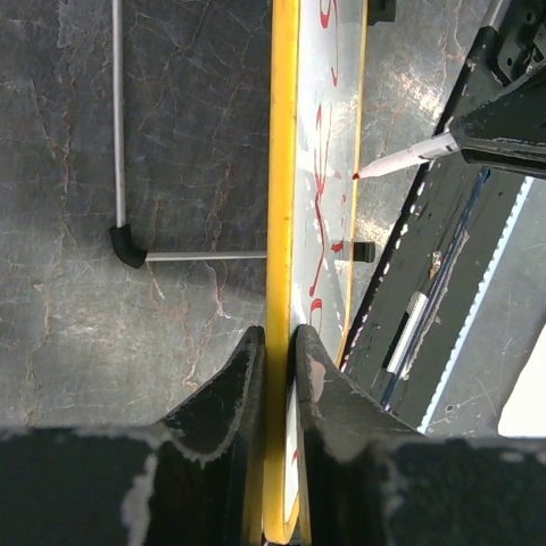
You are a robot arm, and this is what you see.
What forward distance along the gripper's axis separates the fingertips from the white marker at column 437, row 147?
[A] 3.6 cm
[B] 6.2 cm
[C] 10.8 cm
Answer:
C
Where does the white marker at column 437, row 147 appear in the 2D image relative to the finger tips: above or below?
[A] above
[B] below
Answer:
A
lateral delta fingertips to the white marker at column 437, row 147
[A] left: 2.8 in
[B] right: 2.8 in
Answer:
B
